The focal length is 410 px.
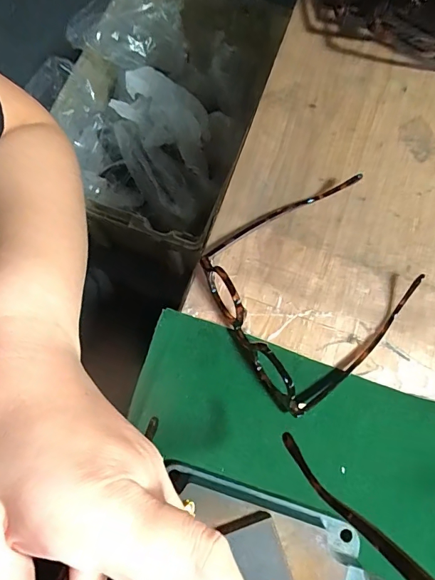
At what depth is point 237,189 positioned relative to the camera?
358mm

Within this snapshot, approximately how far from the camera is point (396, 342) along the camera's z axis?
31.6 cm

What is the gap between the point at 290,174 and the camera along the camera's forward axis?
0.357 metres

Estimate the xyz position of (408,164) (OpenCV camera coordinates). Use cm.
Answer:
(16.9, -11.0, 35.9)

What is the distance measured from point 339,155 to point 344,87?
0.213 ft

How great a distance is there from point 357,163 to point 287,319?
156 millimetres

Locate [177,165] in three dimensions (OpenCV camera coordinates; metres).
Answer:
(-0.087, -0.277, 0.936)

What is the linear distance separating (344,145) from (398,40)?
0.108 m

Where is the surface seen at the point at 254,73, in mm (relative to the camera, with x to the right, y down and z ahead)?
(92, -522, 1014)

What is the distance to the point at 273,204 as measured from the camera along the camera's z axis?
351 mm

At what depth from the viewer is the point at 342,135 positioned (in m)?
0.366

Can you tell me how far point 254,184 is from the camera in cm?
35.8

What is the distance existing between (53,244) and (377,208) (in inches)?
10.50

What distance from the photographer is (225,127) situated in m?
0.938

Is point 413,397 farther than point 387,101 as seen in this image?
No

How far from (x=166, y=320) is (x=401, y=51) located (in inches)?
12.80

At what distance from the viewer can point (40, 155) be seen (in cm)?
25.2

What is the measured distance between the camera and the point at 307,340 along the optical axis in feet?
1.049

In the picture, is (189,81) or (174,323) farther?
(189,81)

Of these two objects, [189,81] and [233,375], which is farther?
[189,81]

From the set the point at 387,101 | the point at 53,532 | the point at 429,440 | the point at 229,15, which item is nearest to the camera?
the point at 53,532

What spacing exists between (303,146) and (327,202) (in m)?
0.060

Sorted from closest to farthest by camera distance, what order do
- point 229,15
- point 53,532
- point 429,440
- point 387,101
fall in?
point 53,532, point 429,440, point 387,101, point 229,15
